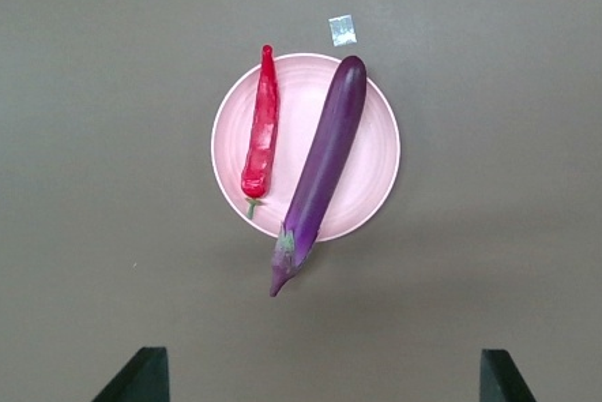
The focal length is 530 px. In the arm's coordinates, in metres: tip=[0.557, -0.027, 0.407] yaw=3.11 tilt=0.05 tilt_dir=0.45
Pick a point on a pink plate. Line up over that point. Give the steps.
Pink plate: at (305, 74)
Where the gripper would land: (367, 177)
Gap right in the image ≈ -0.063 m
Gap up in the image ≈ 0.109 m
Image right, in the arm's axes = (cos(yaw), sin(yaw)) = (cos(3.11), sin(3.11)) = (-1.000, 0.032)
Image up, in the arm's axes = (-sin(yaw), cos(yaw)) = (-0.032, -1.000)
Move = gap right × image right + gap up × image up = -0.063 × (-1.000, 0.032) + 0.109 × (-0.032, -1.000) = (0.060, -0.111) m
Target = tip + move = (0.557, -0.027) + (0.060, -0.111) = (0.617, -0.138) m
Distance to move = √(0.060² + (-0.111)²) = 0.126 m
Lined up before the move (within 0.02 m)? 0.126 ≥ 0.02, so no
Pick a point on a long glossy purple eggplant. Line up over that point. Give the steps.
Long glossy purple eggplant: at (347, 90)
Where the gripper would land: (367, 177)
Gap right in the image ≈ -0.017 m
Gap up in the image ≈ 0.091 m
Image right, in the arm's axes = (cos(yaw), sin(yaw)) = (cos(3.11), sin(3.11)) = (-1.000, 0.032)
Image up, in the arm's axes = (-sin(yaw), cos(yaw)) = (-0.032, -1.000)
Move = gap right × image right + gap up × image up = -0.017 × (-1.000, 0.032) + 0.091 × (-0.032, -1.000) = (0.014, -0.092) m
Target = tip + move = (0.557, -0.027) + (0.014, -0.092) = (0.571, -0.119) m
Distance to move = √(0.014² + (-0.092)²) = 0.093 m
Lined up before the move (within 0.02 m)? 0.093 ≥ 0.02, so no
